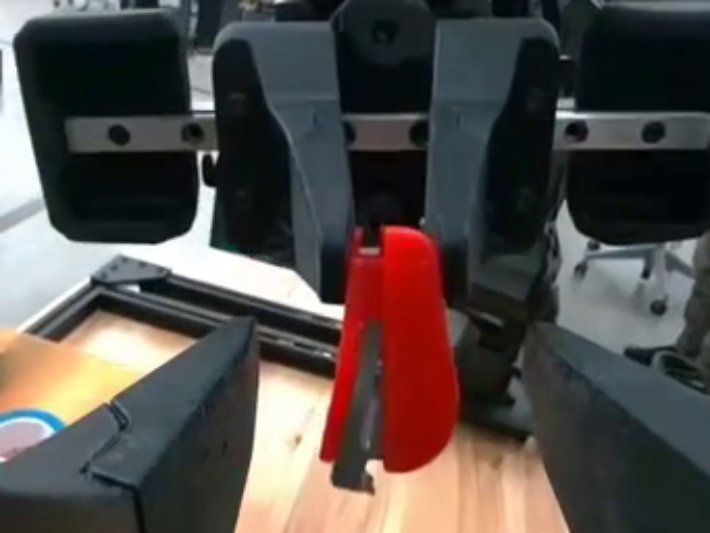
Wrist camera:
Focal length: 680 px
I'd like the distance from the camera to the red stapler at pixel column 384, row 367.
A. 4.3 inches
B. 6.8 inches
A. 4.3 inches
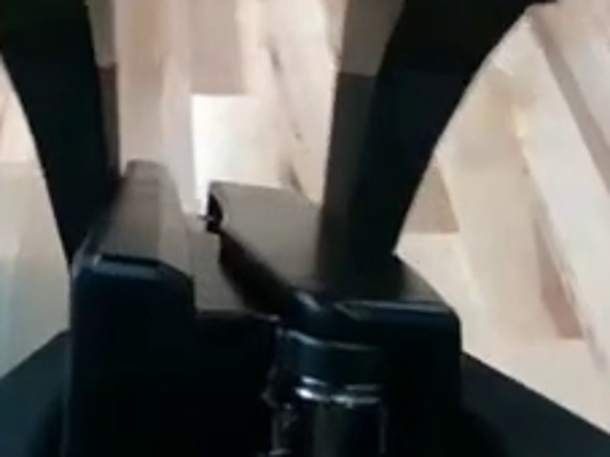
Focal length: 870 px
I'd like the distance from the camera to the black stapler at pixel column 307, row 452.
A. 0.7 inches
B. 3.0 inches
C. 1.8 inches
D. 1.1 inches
B. 3.0 inches
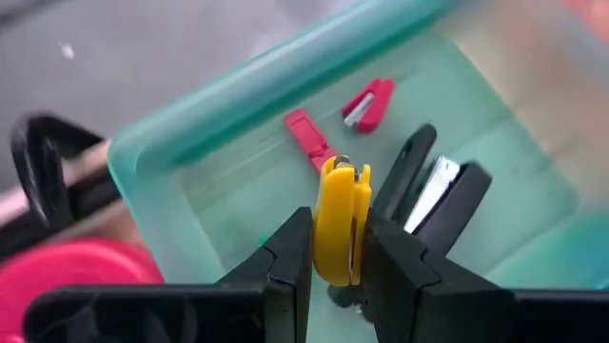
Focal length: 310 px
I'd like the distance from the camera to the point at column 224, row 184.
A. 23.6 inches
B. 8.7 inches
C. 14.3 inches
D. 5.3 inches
B. 8.7 inches
